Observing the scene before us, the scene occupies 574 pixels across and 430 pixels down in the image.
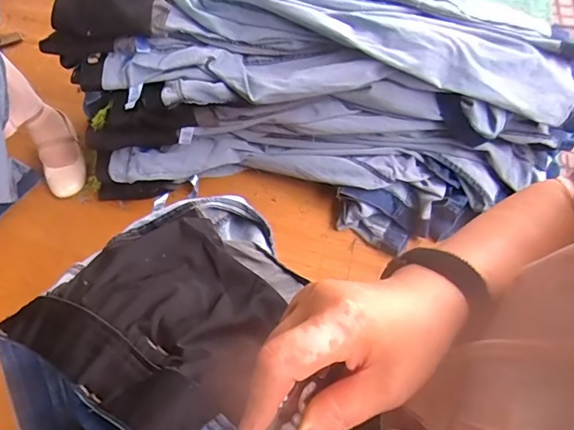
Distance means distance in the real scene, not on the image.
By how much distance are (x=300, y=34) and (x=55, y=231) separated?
671 millimetres

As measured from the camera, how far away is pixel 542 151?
95.9cm

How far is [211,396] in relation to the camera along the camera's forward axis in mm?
260

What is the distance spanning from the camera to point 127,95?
0.84 meters

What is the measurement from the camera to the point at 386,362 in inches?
9.78

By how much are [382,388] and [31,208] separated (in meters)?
0.98

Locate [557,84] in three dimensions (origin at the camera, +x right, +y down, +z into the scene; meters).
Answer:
(0.487, -0.238, 0.856)

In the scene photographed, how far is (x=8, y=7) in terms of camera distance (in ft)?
4.28

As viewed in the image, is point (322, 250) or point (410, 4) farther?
point (322, 250)

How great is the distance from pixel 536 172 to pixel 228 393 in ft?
3.06

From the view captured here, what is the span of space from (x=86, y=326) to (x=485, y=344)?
0.27 meters

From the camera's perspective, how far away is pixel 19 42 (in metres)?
1.21

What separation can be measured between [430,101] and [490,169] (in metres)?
0.21

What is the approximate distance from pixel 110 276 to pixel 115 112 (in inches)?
23.33

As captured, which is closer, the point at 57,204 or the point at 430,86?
the point at 430,86

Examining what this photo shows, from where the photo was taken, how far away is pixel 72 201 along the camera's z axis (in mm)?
1002

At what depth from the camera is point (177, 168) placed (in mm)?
947

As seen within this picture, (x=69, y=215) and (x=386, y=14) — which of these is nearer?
(x=386, y=14)

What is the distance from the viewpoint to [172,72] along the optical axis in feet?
2.69

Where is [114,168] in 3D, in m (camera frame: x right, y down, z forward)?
(-0.376, -0.100, 0.942)

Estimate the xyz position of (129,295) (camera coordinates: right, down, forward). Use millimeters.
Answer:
(-123, 62, 342)
